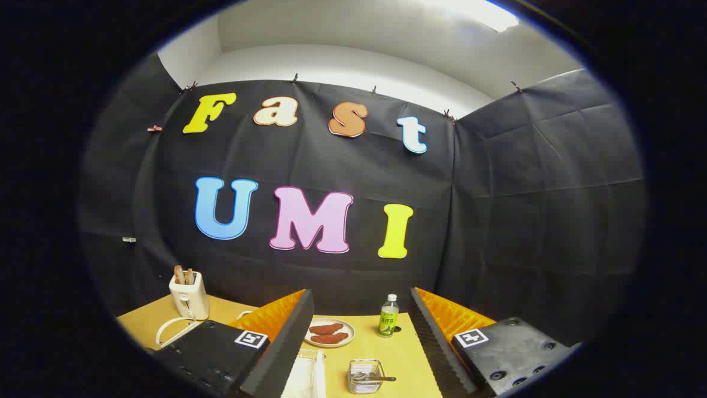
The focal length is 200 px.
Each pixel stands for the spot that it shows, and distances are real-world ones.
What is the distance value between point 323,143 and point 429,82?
165.1cm

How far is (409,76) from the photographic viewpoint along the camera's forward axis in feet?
5.151

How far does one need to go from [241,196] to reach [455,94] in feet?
7.560

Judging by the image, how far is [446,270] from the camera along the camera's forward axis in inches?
36.80

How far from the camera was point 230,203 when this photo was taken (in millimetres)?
732

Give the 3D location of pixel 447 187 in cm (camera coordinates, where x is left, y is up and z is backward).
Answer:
(-53.1, 7.9, -102.3)

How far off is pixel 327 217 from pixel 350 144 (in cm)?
41.4

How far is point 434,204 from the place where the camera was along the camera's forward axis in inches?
38.61

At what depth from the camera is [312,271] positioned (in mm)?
770

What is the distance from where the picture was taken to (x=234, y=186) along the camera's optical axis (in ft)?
2.453

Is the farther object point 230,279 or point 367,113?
point 367,113

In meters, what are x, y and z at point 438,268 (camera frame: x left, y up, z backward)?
(-0.467, -0.430, -0.938)

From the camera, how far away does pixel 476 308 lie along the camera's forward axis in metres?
0.676

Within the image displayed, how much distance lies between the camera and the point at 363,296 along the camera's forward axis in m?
0.803

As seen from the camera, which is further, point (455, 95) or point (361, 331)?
point (455, 95)

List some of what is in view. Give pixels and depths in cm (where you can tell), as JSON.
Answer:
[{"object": "white toaster", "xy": [187, 296]}, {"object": "wooden table", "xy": [395, 353], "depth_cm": 41.7}, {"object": "green-labelled bottle", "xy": [388, 316], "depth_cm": 51.7}, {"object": "white plate", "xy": [329, 333], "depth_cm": 52.5}, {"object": "white dish rack", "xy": [305, 379]}, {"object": "small wire basket", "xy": [366, 377]}]

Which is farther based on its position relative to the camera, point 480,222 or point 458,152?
point 458,152

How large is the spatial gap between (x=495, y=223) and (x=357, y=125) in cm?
88.2
